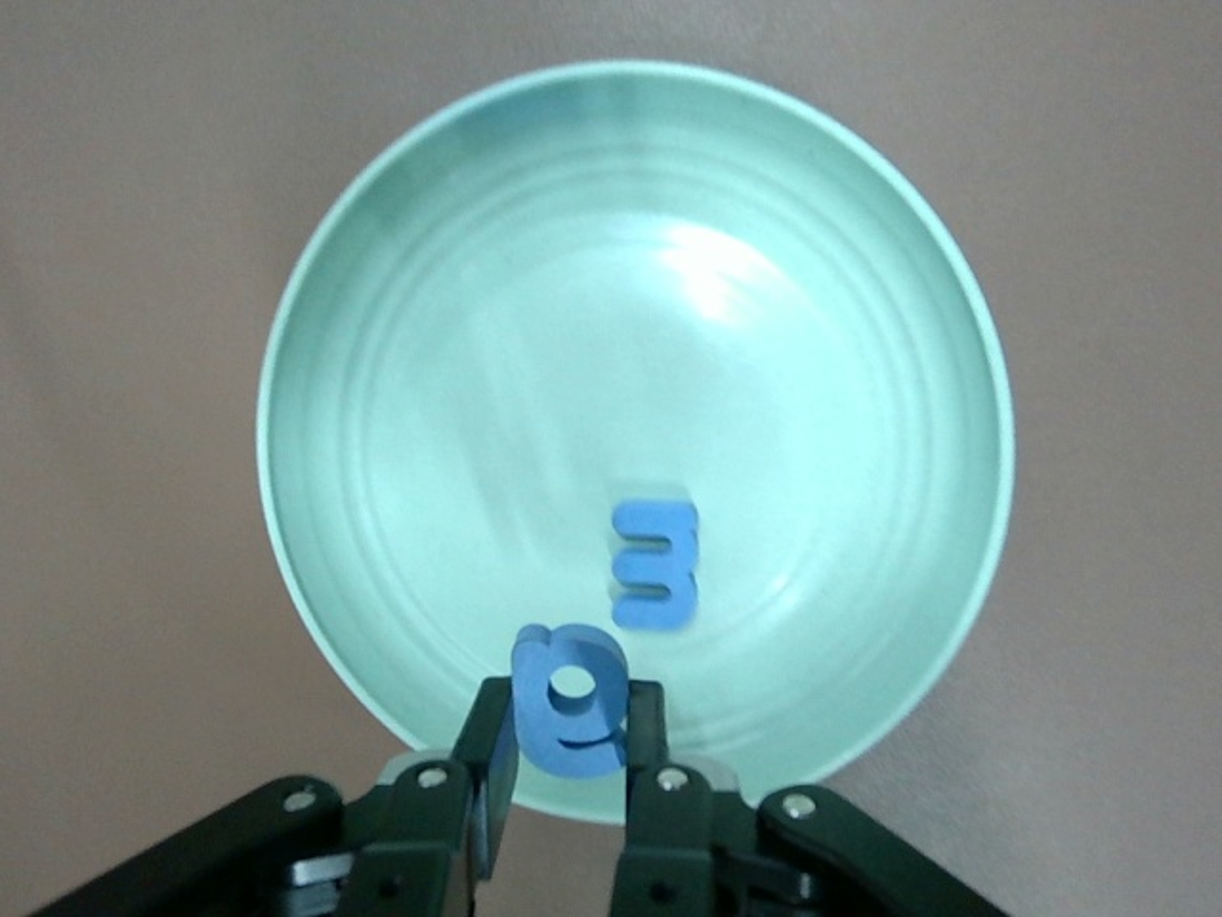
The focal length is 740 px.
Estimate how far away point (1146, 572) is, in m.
0.20
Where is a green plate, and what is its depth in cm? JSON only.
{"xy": [621, 281], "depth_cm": 21.0}
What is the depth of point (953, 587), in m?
0.19
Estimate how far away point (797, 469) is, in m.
0.21
